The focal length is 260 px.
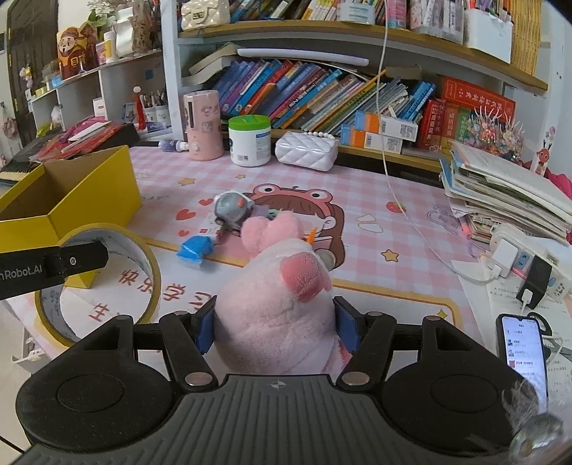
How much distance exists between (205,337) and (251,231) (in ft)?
0.777

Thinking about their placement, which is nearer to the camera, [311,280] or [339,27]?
[311,280]

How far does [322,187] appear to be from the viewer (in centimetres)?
51.1

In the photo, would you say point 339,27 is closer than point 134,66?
Yes

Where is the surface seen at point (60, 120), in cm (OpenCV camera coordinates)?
(-115.7, -63.0, 97.9)

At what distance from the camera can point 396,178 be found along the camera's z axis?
0.556 m

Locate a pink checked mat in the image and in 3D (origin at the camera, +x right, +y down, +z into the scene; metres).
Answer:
(375,200), at (0.188, -0.069, 0.477)

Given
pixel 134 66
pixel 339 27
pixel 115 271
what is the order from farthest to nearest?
pixel 134 66, pixel 339 27, pixel 115 271

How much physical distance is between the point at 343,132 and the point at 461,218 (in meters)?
0.332

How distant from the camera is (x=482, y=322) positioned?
250 mm

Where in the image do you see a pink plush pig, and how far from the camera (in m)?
[279,308], 0.104 m

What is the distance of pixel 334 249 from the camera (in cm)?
36.8

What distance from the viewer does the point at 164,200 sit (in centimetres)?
47.6

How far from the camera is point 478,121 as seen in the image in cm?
45.3

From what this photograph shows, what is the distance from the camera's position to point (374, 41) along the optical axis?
49.8 cm

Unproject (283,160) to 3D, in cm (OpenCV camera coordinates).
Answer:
(1.6, -17.0, 57.6)

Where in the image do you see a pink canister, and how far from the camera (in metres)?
(202,125), 0.571 metres

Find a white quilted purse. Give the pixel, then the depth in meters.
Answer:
(307, 150), 0.537 meters

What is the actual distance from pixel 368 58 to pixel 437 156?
30.6cm

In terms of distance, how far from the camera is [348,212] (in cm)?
44.3

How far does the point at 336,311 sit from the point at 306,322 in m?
0.019

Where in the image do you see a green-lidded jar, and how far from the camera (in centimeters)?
(249, 140), 54.4 centimeters
